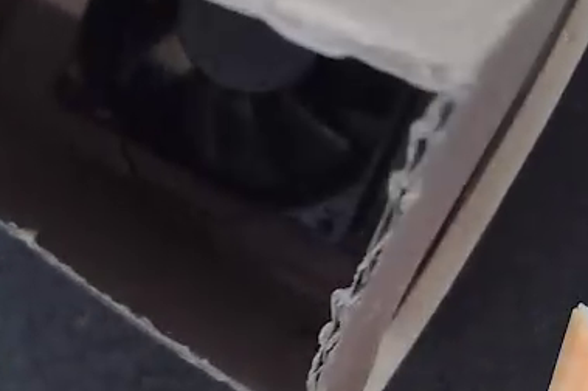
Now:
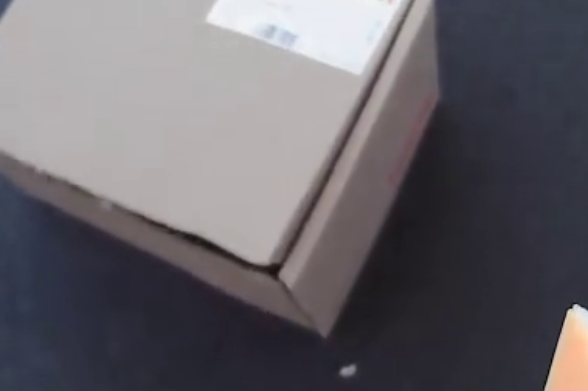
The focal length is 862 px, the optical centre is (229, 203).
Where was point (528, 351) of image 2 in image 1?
out of view
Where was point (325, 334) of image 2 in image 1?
hidden
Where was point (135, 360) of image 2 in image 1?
[113, 344]
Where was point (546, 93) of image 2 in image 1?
out of view
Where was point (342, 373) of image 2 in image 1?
out of view
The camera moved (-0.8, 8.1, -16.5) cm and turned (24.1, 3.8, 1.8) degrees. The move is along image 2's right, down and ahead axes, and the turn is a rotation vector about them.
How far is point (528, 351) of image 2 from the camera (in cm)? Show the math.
Match in image 1: out of view, so can't triangulate
Depth by eye ≈ 34.8 cm
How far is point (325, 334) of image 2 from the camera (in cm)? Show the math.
Match in image 1: hidden, so can't triangulate
Depth by eye ≈ 36.9 cm
